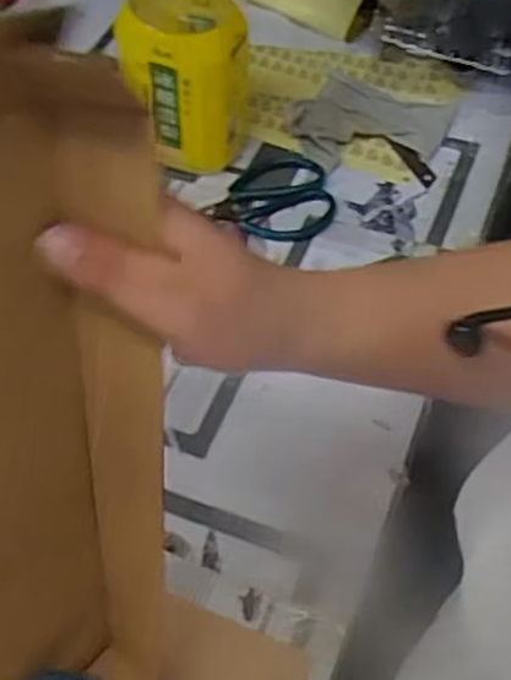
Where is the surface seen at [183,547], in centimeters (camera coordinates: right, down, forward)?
(-4.6, 13.3, 48.6)

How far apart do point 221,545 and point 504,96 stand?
496 millimetres

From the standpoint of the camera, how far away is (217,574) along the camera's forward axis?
1.556 feet

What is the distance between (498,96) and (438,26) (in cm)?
8.8

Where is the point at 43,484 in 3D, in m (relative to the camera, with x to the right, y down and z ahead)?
(-0.084, 0.057, 0.300)

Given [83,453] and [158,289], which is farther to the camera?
[83,453]

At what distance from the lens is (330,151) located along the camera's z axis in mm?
684

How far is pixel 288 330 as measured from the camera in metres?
0.262

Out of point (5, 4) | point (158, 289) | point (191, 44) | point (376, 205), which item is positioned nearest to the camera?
point (158, 289)

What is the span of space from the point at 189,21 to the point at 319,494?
0.404 m

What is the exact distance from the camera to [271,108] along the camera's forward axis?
2.393 feet

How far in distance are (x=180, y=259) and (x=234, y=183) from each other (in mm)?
440

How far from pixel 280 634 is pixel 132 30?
44.1 centimetres

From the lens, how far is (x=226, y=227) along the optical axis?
0.641m

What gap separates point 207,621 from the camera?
457 mm

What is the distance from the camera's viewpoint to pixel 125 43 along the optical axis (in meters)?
0.581

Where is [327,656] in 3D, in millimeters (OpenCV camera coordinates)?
(42, 185, 440)

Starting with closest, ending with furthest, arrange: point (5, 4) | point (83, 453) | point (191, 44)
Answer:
point (83, 453) < point (191, 44) < point (5, 4)

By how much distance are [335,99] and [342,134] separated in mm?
43

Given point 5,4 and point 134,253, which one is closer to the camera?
point 134,253

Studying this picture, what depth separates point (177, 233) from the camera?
24.5cm

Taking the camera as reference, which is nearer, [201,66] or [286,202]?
[201,66]

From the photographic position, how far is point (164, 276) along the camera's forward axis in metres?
0.241
